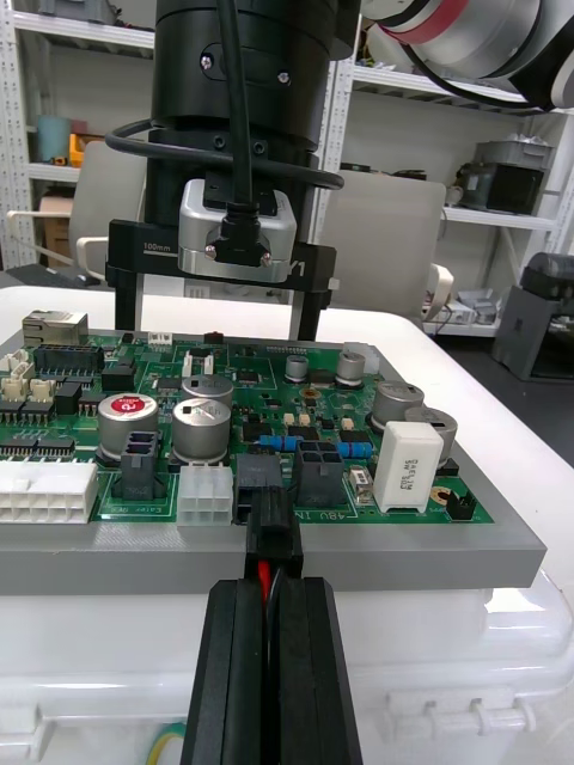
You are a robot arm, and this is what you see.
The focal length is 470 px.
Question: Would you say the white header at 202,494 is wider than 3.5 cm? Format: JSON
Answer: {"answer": false}

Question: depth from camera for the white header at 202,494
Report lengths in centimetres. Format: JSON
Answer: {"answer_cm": 12.2}

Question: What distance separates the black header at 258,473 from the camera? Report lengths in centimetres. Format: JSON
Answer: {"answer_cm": 13.1}

